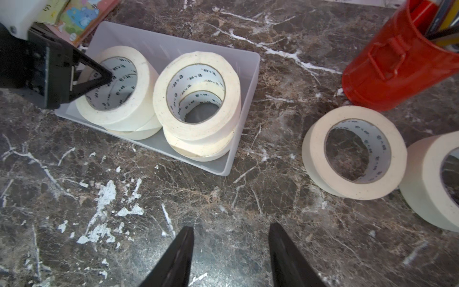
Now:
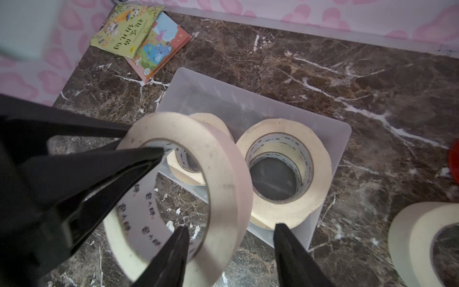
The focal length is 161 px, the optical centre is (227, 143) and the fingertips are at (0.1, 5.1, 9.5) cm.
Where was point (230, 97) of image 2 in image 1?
[159, 49]
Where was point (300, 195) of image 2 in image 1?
[215, 113]
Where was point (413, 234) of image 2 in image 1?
[312, 136]
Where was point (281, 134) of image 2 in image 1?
[198, 65]
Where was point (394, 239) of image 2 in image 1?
[304, 149]
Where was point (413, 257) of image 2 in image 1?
[312, 153]
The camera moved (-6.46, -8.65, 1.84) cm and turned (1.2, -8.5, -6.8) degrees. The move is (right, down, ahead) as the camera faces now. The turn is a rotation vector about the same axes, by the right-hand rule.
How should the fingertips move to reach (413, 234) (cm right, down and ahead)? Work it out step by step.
Same point in image 1: (312, 136)
Lens distortion: small, but non-square pixels can throw off triangulation
Depth by eye ≈ 18.5 cm
Right of the camera ≈ 21.4 cm
Down from the camera ≈ 9.8 cm
From the fingertips = (right, down, depth) − fingertips = (21.4, 9.8, 18.5) − (0.1, 5.1, 9.5) = (21.3, 4.7, 9.0) cm
Between the fingers? no
